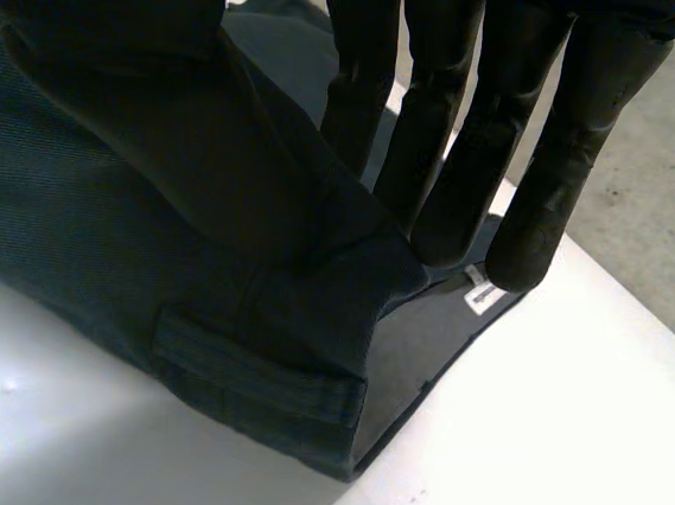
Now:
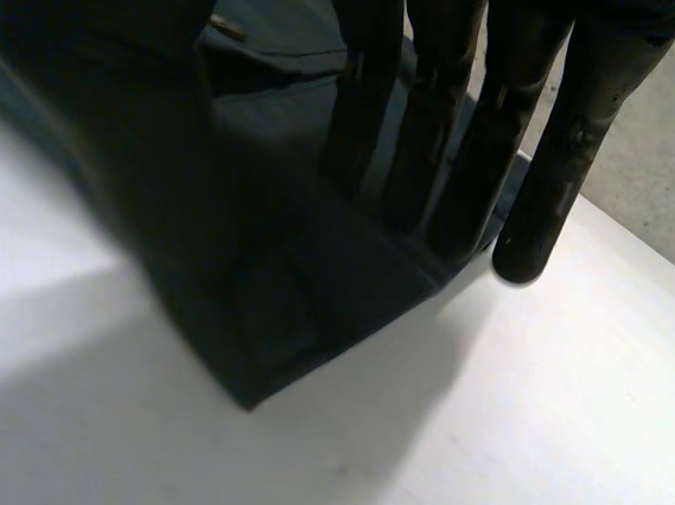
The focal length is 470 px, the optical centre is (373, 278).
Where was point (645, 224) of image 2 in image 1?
out of view
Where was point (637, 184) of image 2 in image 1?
out of view
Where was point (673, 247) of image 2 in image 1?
out of view
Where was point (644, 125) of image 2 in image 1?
out of view
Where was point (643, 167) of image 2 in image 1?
out of view
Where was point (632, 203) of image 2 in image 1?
out of view
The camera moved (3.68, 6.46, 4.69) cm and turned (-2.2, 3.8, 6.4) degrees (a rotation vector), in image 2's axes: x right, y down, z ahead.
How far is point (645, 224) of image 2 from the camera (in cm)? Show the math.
In image 1: out of view, so can't triangulate
Depth: about 54.9 cm
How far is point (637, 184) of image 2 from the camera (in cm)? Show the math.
In image 1: out of view, so can't triangulate
Depth: about 54.1 cm
